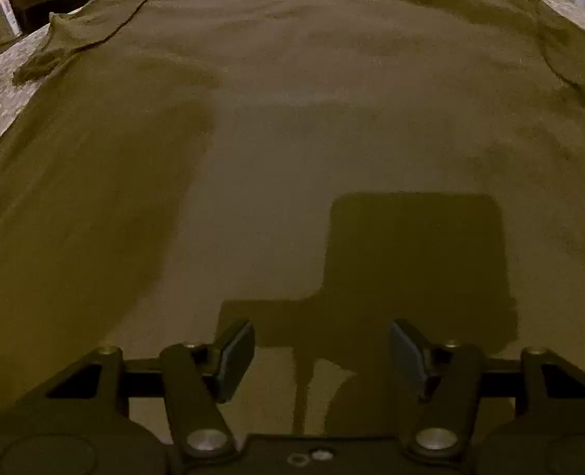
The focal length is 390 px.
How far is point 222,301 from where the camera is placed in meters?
0.188

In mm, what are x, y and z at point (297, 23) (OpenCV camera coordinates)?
(1, -204, 332)

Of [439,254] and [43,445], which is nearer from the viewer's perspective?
[43,445]

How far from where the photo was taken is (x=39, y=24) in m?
1.666

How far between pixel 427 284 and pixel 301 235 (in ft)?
0.227

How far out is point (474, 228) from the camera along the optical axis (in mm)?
195

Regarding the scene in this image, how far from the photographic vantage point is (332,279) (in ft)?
0.620

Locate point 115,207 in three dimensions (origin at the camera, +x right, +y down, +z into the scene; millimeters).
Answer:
(-113, -19, 230)

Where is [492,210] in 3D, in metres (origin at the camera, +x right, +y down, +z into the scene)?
(0.112, -0.016, 0.199)

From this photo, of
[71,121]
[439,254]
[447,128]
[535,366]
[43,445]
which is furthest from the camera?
[71,121]

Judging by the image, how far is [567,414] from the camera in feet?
0.182

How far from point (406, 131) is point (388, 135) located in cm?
1.3

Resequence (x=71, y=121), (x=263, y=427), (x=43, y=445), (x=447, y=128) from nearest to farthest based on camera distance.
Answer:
(x=43, y=445) → (x=263, y=427) → (x=447, y=128) → (x=71, y=121)

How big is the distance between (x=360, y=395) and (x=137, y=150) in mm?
213

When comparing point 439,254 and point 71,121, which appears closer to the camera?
point 439,254

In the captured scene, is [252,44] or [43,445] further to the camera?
[252,44]

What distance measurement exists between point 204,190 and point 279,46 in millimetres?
164

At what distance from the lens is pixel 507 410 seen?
134 millimetres

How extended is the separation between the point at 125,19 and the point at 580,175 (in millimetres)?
483

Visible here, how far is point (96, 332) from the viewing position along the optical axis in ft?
0.608

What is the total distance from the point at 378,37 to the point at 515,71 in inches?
4.86

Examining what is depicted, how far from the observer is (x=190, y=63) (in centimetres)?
30.7

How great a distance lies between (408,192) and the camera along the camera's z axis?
21.2 cm
